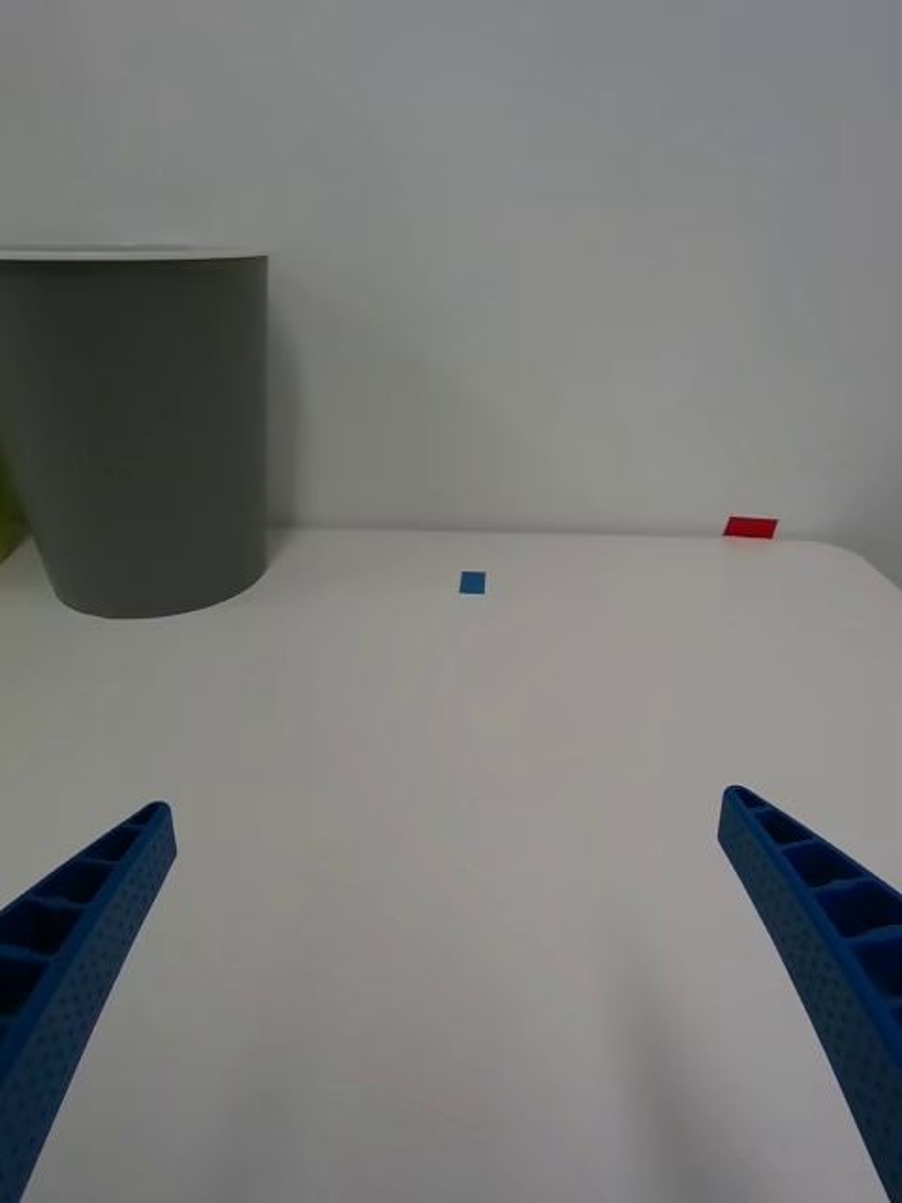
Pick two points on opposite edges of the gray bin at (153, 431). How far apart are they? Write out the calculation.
Physical size ~ 23.3 cm
Edges: (134, 252), (134, 617)
Size in the image = 617 - 252 = 365 px
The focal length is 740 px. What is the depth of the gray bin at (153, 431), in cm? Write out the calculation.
Depth = focal length * physical size / size in the image = 740 * 23.3 / 365 = 47.2 cm
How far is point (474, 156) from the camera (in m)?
0.53
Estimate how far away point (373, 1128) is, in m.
0.22
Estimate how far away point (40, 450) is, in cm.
44.7
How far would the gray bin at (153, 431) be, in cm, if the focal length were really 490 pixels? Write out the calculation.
Depth = focal length * physical size / size in the image = 490 * 23.3 / 365 = 31.3 cm
